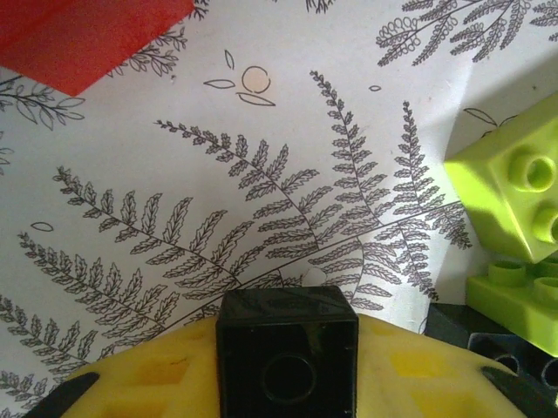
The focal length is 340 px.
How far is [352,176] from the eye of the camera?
98 millimetres

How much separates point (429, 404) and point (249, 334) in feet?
0.123

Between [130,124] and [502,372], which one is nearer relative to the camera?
[502,372]

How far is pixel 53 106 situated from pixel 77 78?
1.3cm

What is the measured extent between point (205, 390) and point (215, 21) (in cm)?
8.8

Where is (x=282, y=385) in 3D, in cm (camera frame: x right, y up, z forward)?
(0.0, -4.0, 7.7)

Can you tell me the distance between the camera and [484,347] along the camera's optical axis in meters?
0.089

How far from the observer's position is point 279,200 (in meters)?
0.096

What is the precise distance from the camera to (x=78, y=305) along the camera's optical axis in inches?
3.62

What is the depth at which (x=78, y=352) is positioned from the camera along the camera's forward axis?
93mm

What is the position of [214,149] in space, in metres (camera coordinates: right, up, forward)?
(-0.018, 0.016, 0.092)

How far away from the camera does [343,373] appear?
77mm

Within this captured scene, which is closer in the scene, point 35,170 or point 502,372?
point 502,372

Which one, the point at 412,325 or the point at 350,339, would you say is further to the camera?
the point at 412,325

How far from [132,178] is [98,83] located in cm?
2.5

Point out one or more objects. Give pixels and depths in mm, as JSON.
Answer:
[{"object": "black brick", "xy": [285, 361], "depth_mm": 77}, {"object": "fern-print cloth", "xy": [217, 219], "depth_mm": 94}]

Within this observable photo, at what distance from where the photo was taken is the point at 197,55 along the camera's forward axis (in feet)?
0.288

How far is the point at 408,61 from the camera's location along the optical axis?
0.315 ft
